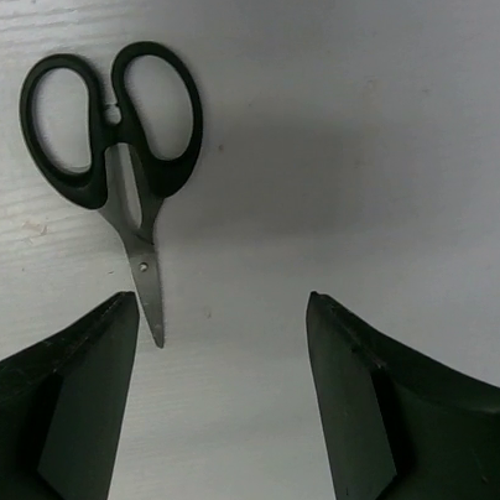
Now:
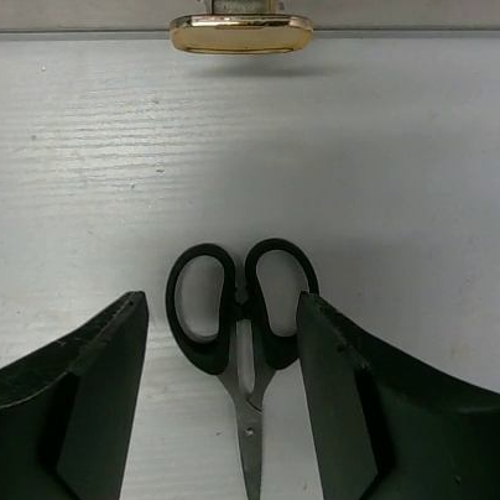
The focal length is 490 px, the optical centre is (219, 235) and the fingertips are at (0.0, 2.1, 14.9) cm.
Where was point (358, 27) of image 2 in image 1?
out of view
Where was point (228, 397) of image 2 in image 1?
[113, 231]
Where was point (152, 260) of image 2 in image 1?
out of view
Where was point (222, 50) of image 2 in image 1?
out of view
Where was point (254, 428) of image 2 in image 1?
[148, 262]
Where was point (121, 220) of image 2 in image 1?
out of view
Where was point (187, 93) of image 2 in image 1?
out of view
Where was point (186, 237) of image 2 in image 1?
[34, 45]
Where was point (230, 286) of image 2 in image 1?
[97, 104]
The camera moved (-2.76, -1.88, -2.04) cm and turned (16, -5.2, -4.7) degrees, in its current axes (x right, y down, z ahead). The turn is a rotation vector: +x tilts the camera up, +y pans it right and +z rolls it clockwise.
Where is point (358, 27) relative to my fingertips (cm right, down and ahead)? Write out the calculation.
Same point in image 1: out of view, so can't triangulate
Depth ≈ 18.0 cm
Right of the camera = (x − centre x) × depth ÷ focal length = (358 − 219) × 18.0 ÷ 490 = 5.1 cm
Down from the camera = (y − centre y) × depth ÷ focal length = (27 − 235) × 18.0 ÷ 490 = -7.6 cm
From the fingertips = (right, down, depth) − fingertips = (5.1, -7.6, 18.0) − (0.0, 2.1, 14.9) = (5.1, -9.7, 3.1) cm
If I closed now, would that point be between the fingertips? no
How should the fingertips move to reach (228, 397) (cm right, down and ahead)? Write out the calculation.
Same point in image 1: (113, 231)
Lens distortion: small
Without the rotation = (113, 231) rotated by (-16, 5.2, 4.7) degrees = (151, 363)
Shift in x = 151 − 228 = -77 px
Pixels from centre = 151 − 219 = -68 px
Depth = (focal length × move right − pixels from centre × move ahead) ÷ shift = (490 × (-2.76) − (-68) × (-2.04)) ÷ (-77) = (-1352.4 − 138.72) ÷ (-77) = -1491.12 ÷ (-77) = 19.4 cm
Right of the camera = (x − centre x) × depth ÷ focal length = (228 − 219) × 19.4 ÷ 490 = 0.4 cm
Down from the camera = (y − centre y) × depth ÷ focal length = (397 − 235) × 19.4 ÷ 490 = 6.4 cm
From the fingertips = (right, down, depth) − fingertips = (0.4, 6.4, 19.4) − (0.0, 2.1, 14.9) = (0.4, 4.3, 4.5) cm
If I closed now, would that point be between the fingertips? no
